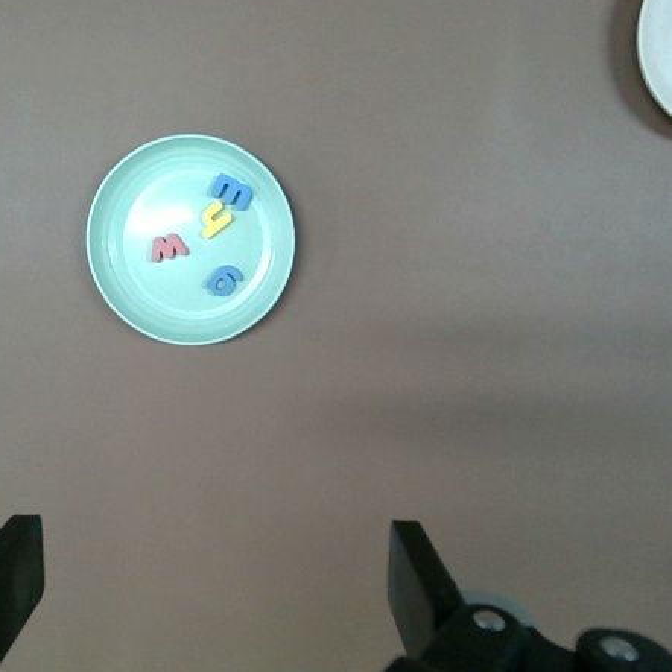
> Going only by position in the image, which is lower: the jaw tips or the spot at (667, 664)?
the spot at (667, 664)
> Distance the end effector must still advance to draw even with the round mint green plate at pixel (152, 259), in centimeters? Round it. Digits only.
43
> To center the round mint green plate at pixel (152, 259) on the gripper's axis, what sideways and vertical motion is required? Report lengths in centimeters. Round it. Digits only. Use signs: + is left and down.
[9, -9]
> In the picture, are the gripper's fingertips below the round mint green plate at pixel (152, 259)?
yes
